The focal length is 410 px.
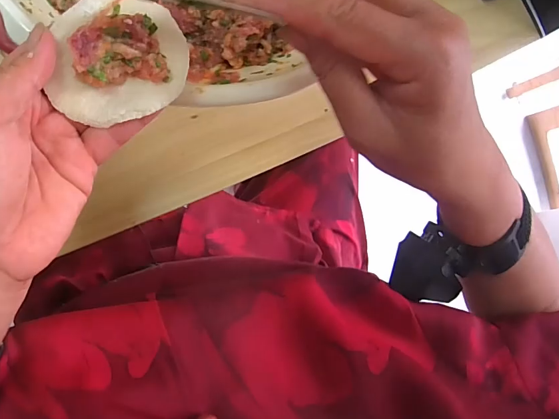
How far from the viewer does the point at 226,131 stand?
325 millimetres

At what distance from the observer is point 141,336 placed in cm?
20.1

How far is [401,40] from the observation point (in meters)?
0.145

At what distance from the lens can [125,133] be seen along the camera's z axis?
7.25 inches

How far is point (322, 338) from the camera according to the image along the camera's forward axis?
209 millimetres

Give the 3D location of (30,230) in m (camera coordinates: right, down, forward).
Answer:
(-0.107, 0.011, 0.154)

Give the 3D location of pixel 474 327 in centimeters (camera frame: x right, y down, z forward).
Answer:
(12.7, 7.2, 22.9)

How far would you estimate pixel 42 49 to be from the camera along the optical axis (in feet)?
0.486

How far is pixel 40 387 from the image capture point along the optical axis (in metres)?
0.175

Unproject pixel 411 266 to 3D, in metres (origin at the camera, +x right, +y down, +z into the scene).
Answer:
(0.086, 0.036, 0.251)

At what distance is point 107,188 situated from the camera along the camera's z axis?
0.304 metres

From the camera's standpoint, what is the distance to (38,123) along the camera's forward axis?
0.558ft
